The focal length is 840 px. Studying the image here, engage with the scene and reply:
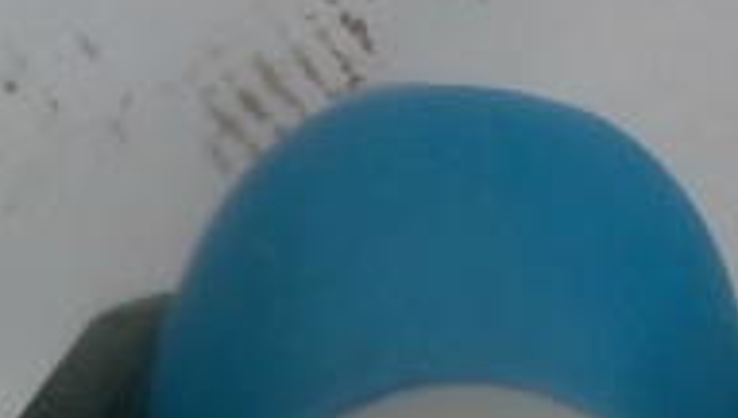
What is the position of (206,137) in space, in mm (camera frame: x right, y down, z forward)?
(-58, -25, 300)

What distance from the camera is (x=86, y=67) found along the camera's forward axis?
0.296 metres

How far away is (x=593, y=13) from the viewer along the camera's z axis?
0.990ft

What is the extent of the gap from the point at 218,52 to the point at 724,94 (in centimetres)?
17.8

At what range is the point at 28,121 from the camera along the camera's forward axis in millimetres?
297

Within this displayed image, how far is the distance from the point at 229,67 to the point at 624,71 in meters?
0.138

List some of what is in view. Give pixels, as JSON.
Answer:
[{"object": "blue shoulder", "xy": [450, 276]}]

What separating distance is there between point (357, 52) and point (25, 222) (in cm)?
13.5

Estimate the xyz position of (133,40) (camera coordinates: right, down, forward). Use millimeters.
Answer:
(-83, -58, 296)

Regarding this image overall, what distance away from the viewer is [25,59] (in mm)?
295

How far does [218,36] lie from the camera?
29.7 centimetres

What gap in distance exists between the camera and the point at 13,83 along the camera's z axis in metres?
0.295

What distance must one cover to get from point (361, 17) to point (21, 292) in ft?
0.522

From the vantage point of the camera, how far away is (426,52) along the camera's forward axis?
0.988 feet

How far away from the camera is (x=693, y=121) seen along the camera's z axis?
0.307 meters
